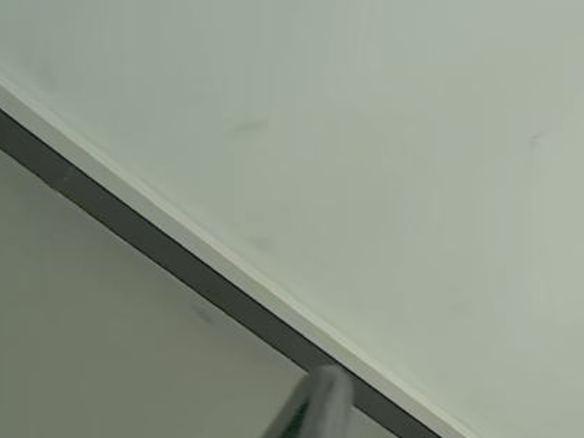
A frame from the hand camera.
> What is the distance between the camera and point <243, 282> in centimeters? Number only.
77.1
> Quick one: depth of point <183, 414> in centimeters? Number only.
68.5
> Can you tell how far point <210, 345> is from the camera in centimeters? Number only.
76.4
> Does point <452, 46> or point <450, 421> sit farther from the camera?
point <450, 421>
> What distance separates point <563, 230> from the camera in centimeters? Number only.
64.2
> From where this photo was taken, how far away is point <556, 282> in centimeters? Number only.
66.8
